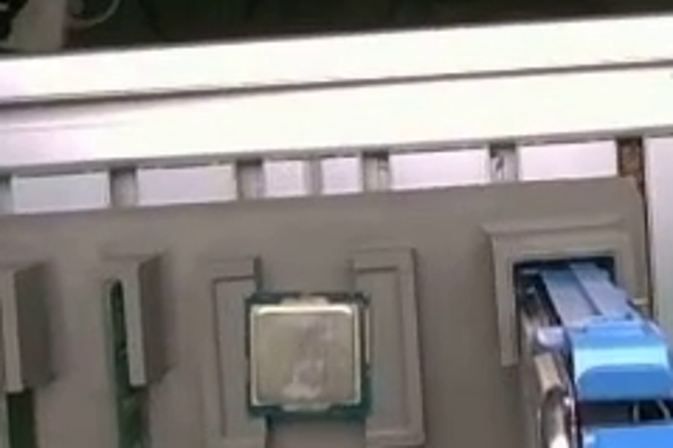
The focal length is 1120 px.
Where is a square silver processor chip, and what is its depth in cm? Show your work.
Position in the image: (305, 339)
Edge pixels: (306, 297), (306, 415)
Span in the image = 415 - 297 = 118 px
Real span ≈ 3.5 cm
Distance = focal length · real span / span in the image = 1120 · 3.5 / 118 = 33.2 cm
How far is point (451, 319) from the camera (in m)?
0.338
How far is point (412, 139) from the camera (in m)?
0.347
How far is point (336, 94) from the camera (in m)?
0.347
